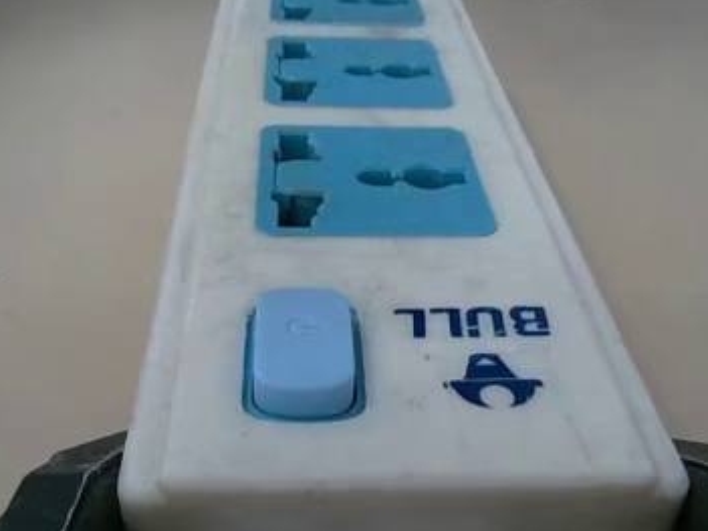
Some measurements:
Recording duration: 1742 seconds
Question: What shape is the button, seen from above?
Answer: A rounded rectangle

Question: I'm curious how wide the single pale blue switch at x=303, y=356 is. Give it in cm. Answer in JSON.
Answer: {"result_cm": 1.2}

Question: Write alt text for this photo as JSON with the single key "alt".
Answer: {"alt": "A white power strip with blue sockets on a plain beige surface"}

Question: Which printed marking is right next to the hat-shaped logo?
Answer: The brand lettering, printed in dark blue, is right next to the hat-shaped logo.

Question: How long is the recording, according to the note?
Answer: The recording is 1742 seconds long.

